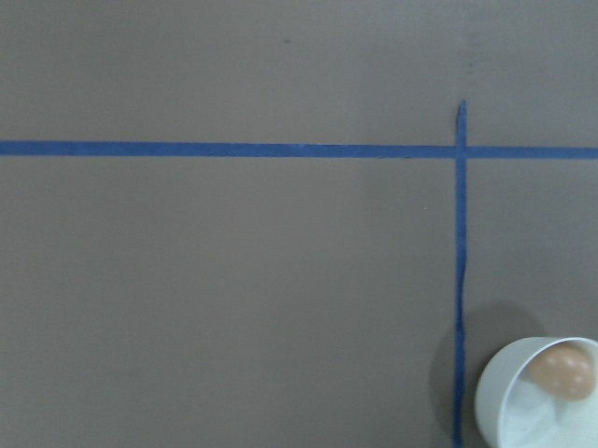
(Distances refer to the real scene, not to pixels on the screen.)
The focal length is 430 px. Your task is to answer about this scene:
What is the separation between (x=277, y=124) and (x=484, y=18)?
0.20m

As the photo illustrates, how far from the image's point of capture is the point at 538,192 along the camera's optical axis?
0.37m

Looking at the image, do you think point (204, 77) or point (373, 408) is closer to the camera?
point (204, 77)

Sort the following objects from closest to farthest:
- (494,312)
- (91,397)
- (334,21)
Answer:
(91,397)
(334,21)
(494,312)

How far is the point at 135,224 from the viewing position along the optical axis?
293mm

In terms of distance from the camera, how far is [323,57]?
0.32 metres

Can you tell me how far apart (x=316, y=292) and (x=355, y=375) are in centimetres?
7.2

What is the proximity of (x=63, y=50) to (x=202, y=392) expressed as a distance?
24.7 centimetres

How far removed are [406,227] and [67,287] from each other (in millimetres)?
246

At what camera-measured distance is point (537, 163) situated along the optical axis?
14.52 inches

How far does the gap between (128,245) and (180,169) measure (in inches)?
2.44

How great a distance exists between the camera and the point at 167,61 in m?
0.30

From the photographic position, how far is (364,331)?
0.34 metres

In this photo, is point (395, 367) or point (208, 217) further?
point (395, 367)

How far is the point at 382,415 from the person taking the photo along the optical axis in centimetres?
33.9

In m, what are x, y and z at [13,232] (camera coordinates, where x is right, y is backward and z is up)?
(-0.182, -0.276, -0.004)

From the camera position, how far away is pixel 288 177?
317 millimetres

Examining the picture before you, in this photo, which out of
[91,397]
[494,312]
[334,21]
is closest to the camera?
[91,397]

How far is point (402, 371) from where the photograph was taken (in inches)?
13.49

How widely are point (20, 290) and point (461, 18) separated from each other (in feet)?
1.24

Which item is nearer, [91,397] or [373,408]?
[91,397]

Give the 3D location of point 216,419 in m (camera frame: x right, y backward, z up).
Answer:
(-0.059, -0.308, -0.137)

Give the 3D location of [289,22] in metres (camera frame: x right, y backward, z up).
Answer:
(-0.007, -0.316, 0.148)
